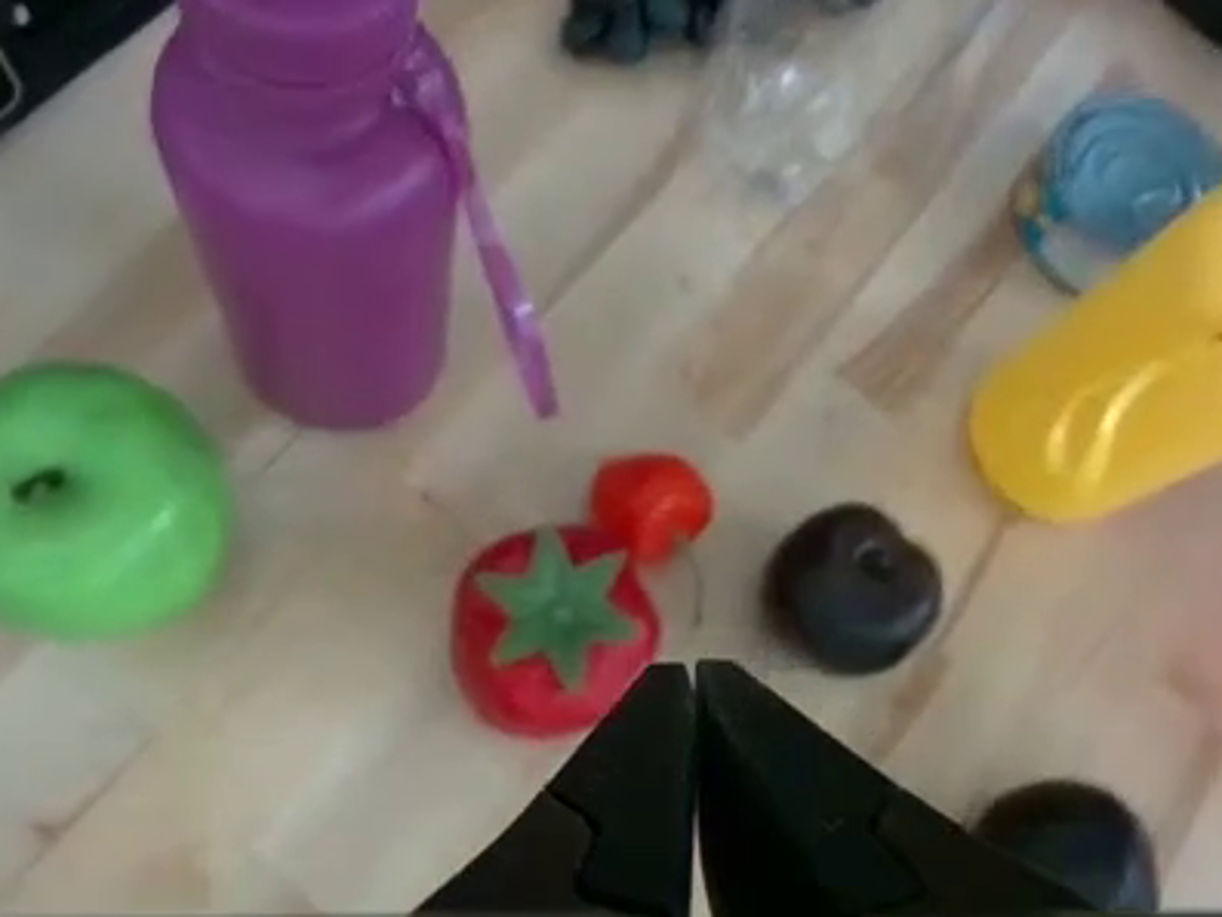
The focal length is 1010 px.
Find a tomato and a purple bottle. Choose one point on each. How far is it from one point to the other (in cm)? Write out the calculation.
Tomato: at (555, 632), depth: about 28.4 cm
Purple bottle: at (303, 103), depth: about 20.6 cm
Offset in the image plane: about 12.5 cm
Depth offset = 28.4 - 20.6 = 7.8 cm
Total distance = sqrt(offset in the image plane^2 + depth offset^2) = sqrt(12.5^2 + 7.8^2) = 14.7 cm
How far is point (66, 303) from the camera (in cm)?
34.1
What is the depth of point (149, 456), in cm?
26.9
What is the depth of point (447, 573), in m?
0.343
